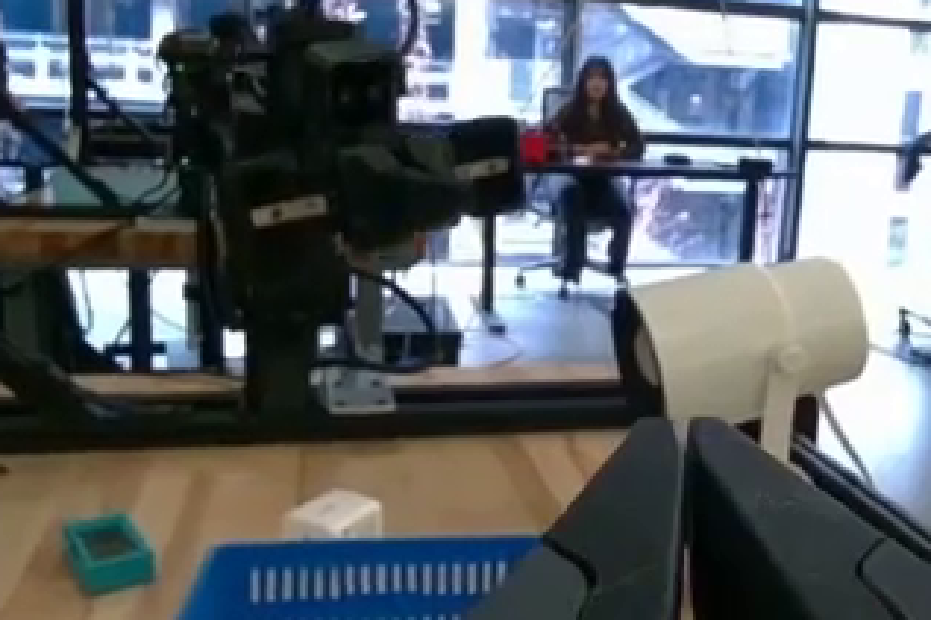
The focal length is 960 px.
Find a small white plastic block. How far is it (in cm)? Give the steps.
Location: (342, 515)
Edge pixels: (286, 514), (380, 514)
Apparent size = 380 - 286 = 94 px
Actual size ≈ 5.1 cm
Distance from the camera = focal length · actual size / apparent size = 960 · 5.1 / 94 = 52.1 cm
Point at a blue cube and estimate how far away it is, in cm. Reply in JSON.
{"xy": [107, 550], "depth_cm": 52.3}
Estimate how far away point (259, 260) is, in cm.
50.9
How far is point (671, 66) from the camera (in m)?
4.423
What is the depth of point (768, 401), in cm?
61.6
